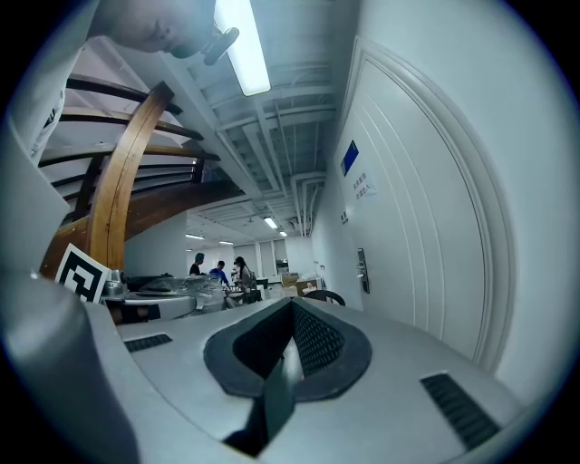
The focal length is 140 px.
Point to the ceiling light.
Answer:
(243, 44)

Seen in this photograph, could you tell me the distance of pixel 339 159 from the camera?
3.432ft

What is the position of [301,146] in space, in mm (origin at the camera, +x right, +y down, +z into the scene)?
(120, -1086, 1524)

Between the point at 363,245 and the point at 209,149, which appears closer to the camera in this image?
the point at 363,245

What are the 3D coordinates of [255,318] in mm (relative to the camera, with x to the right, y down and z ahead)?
(-22, 51, 73)

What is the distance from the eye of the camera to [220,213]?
314.2 cm

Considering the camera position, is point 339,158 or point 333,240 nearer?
point 339,158

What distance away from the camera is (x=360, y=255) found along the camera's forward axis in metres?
0.97

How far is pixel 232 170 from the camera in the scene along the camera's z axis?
5.321ft

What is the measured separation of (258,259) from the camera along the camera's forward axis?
15.045ft

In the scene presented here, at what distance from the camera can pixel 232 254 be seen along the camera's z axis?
174.23 inches

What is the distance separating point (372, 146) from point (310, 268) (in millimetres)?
4494

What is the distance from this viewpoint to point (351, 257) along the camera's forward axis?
136.0cm

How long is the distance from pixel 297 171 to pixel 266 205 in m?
1.38

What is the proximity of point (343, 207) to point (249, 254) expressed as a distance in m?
3.94

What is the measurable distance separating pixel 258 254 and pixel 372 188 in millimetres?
4409

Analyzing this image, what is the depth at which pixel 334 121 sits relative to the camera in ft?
3.31

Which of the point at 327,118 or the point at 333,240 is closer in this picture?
the point at 327,118
